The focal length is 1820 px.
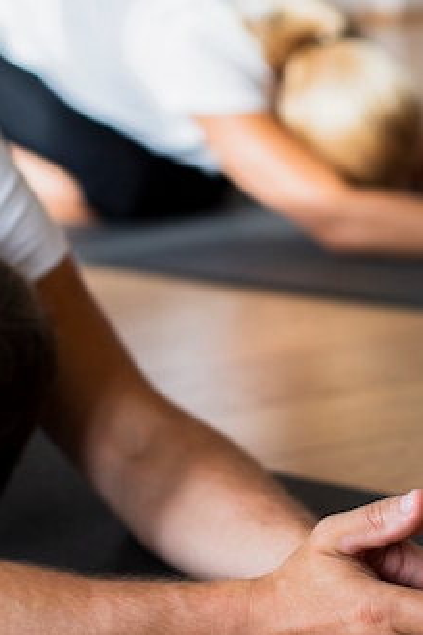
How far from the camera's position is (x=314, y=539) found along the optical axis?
122 cm

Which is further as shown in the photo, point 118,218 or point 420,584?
point 118,218

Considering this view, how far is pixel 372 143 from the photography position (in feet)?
9.19

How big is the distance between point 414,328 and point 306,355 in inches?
7.2

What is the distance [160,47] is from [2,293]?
5.03 feet

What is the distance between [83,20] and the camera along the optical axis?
120 inches

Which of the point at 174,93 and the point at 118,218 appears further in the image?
the point at 118,218

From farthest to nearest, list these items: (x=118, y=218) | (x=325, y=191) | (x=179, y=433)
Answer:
1. (x=118, y=218)
2. (x=325, y=191)
3. (x=179, y=433)

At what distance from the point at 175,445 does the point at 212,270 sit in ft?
4.69

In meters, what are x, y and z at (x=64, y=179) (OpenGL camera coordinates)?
(-0.27, 0.25, -3.35)

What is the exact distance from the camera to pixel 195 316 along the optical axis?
273cm

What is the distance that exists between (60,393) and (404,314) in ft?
3.61

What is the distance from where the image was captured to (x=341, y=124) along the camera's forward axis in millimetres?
2787

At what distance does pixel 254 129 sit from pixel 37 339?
1414mm

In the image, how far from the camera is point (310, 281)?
284 centimetres

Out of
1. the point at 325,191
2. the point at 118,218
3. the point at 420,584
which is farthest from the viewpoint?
the point at 118,218

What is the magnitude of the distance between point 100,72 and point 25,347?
1720mm

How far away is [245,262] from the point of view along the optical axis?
3.01 meters

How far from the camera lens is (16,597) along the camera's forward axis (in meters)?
1.26

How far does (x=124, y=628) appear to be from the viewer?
4.11 feet

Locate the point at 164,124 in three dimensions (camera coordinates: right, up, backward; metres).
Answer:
(-0.08, 0.33, -3.09)

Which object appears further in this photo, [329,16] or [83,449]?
[329,16]

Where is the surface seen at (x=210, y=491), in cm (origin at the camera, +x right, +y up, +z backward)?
(0, -14, -151)
